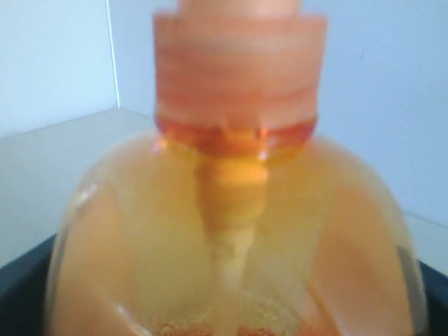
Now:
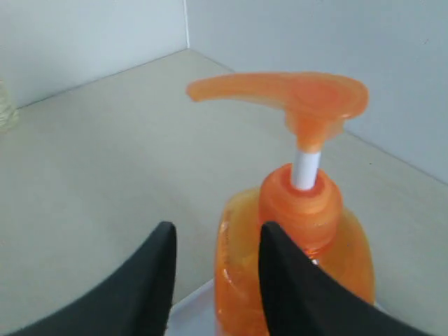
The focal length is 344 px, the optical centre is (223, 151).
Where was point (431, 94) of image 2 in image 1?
[370, 109]
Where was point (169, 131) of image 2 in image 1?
[81, 181]
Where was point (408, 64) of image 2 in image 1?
[342, 82]
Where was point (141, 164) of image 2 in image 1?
[37, 219]
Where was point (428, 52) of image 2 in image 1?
[360, 65]
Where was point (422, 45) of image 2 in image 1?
[353, 58]
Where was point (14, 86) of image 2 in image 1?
out of view
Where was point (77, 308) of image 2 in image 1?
on the gripper
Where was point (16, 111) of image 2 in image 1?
out of view
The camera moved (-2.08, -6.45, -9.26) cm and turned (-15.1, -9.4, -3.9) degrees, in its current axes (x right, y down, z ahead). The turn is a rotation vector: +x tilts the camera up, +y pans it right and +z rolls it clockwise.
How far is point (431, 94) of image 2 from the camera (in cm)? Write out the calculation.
In image 1: (370, 109)
Lens distortion: small
With the camera's turn undone = (370, 109) rotated by (15.1, 9.4, 3.9) degrees = (463, 17)
Disparity in y = 17 - 94 = -77 px
Pixels from centre = 17 - 151 = -134 px
Depth = (focal length * move down - pixels from centre * move ahead) / disparity = (344 * (-6.45) - (-134) * (-9.26)) / (-77) = (-2218.8 - 1240.84) / (-77) = -3459.64 / (-77) = 44.9 cm
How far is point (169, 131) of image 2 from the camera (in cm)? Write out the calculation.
In image 1: (81, 181)
Lens distortion: small
With the camera's turn undone = (81, 181) rotated by (15.1, 9.4, 3.9) degrees = (143, 83)
Disparity in y = 83 - 131 = -48 px
Pixels from centre = 83 - 151 = -68 px
Depth = (focal length * move down - pixels from centre * move ahead) / disparity = (344 * (-6.45) - (-68) * (-9.26)) / (-48) = (-2218.8 - 629.68) / (-48) = -2848.48 / (-48) = 59.3 cm
